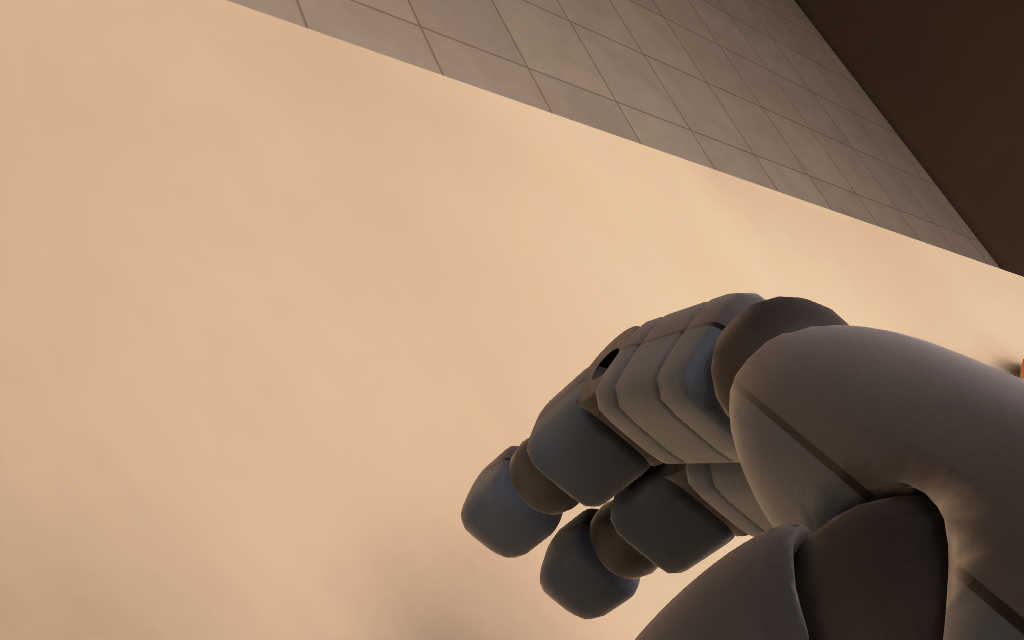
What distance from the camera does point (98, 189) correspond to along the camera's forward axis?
0.260 meters

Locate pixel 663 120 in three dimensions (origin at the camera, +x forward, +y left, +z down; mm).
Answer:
(3276, -513, -675)

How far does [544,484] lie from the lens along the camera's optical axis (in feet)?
0.546

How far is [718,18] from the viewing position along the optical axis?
4.609 meters

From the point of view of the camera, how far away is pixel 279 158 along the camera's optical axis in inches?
12.50

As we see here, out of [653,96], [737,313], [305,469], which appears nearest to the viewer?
[737,313]

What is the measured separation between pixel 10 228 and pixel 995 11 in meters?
5.869

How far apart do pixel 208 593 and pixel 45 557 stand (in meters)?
0.034

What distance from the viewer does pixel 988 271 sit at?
2.735 feet

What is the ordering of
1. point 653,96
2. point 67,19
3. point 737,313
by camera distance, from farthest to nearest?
point 653,96 > point 67,19 > point 737,313

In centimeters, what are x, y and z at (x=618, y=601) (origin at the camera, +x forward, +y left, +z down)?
(17.5, -1.9, 5.1)

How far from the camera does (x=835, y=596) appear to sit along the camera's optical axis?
68 millimetres

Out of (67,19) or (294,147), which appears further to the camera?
(294,147)

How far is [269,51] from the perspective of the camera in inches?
13.89

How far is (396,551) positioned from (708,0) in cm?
484.3

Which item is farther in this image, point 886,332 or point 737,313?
point 737,313

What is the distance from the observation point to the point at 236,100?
0.322m

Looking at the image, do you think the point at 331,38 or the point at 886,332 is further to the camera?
the point at 331,38

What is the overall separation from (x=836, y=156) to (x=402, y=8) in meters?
2.534

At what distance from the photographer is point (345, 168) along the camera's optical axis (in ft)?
1.106

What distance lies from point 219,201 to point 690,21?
4270 millimetres

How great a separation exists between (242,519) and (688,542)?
11.2 cm

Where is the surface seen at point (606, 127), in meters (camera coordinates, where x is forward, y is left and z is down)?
(2.930, -0.286, -0.583)
